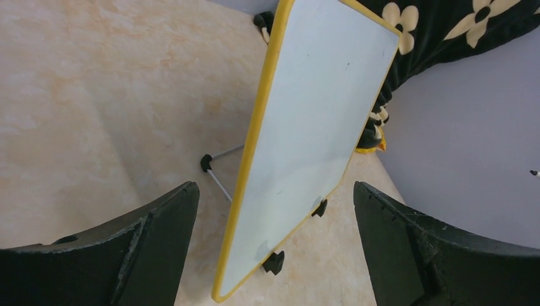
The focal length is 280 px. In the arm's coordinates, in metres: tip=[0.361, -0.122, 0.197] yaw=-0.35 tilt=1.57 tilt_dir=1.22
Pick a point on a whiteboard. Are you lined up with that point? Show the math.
Whiteboard: pixel (330, 52)
Where the gripper would land, going straight down: (152, 271)
Error right in the image ≈ 0.026 m
Error up in the image ≈ 0.117 m
Image right, in the arm's axes = (cos(yaw), sin(yaw)) = (cos(-0.35), sin(-0.35)) = (0.939, -0.343)
Image up, in the arm's axes = (-sin(yaw), cos(yaw)) = (0.343, 0.939)
Move = error right × image right + error up × image up = 0.026 × (0.939, -0.343) + 0.117 × (0.343, 0.939) = (0.065, 0.101) m
Goal = tip + move = (0.361, -0.122) + (0.065, 0.101) = (0.426, -0.021) m
Length of the move = √(0.065² + 0.101²) = 0.120 m
Lined up (within 0.02 m)? 0.120 ≥ 0.02, so no
